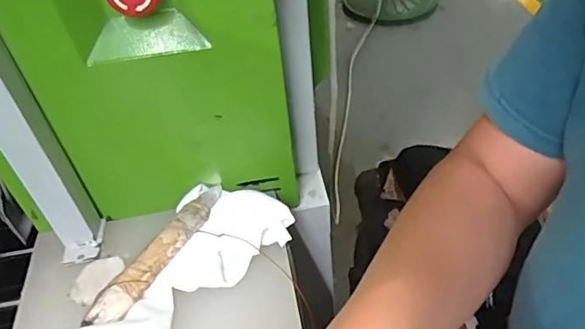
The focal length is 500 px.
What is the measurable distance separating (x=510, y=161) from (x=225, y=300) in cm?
24.5

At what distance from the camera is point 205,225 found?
45.3 cm

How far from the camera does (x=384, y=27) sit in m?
2.14

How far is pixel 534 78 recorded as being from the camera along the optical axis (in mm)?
325

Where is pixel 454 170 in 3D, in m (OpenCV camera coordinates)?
(0.129, 0.004, 0.395)

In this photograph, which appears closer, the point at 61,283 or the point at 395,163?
the point at 61,283

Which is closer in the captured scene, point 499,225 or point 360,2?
point 499,225

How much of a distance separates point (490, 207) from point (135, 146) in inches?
13.53

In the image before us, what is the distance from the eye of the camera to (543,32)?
0.32 m

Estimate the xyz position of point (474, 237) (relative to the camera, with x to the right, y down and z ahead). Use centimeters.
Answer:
(12.5, 5.0, 34.1)

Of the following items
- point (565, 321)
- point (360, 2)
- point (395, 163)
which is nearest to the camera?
point (565, 321)

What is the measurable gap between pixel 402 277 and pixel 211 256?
0.650 ft

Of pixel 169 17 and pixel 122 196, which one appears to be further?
pixel 122 196

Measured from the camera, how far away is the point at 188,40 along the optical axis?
1.261 feet

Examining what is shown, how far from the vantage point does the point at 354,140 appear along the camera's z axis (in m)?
1.62

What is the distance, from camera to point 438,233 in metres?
0.33

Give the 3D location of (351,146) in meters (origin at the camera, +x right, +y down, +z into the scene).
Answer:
(0.189, -0.059, 1.597)

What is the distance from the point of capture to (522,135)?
34.5 centimetres

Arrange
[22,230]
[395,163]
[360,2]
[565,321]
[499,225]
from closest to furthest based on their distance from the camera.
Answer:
[565,321]
[499,225]
[22,230]
[395,163]
[360,2]

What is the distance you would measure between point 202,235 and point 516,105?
27.8 centimetres

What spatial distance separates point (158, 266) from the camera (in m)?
0.43

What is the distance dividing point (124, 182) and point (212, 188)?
11.0cm

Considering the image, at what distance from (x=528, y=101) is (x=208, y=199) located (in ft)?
0.94
